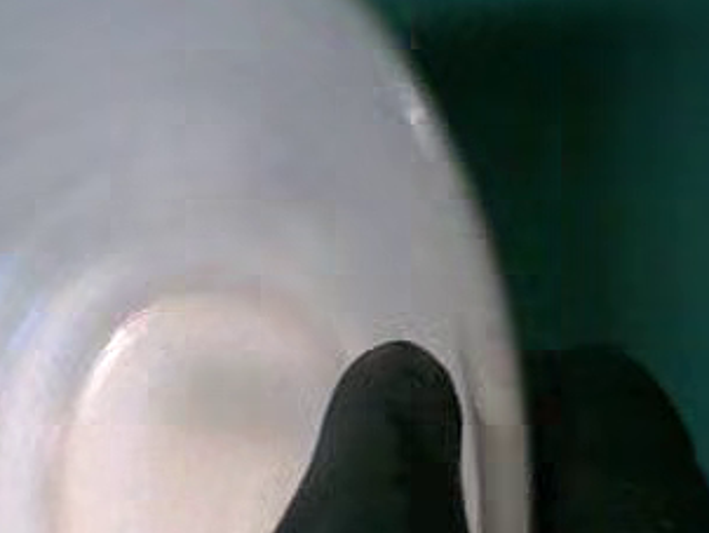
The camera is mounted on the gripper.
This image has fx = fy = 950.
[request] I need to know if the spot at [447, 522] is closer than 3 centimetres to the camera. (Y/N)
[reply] N
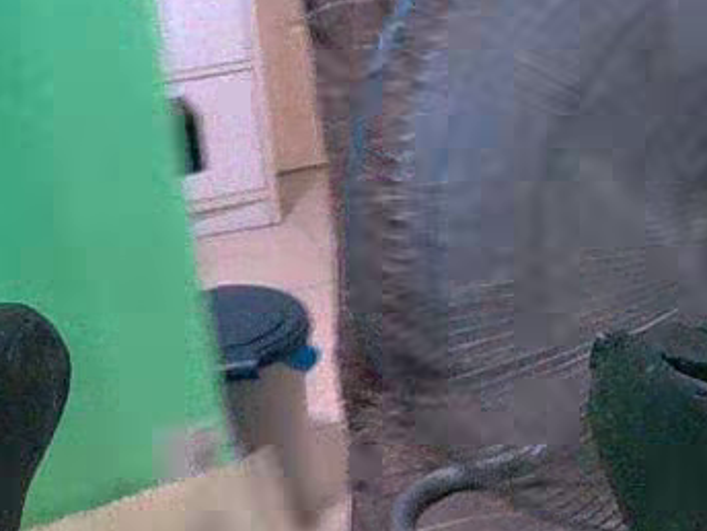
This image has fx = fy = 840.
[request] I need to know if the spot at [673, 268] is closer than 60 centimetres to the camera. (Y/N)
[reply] Y
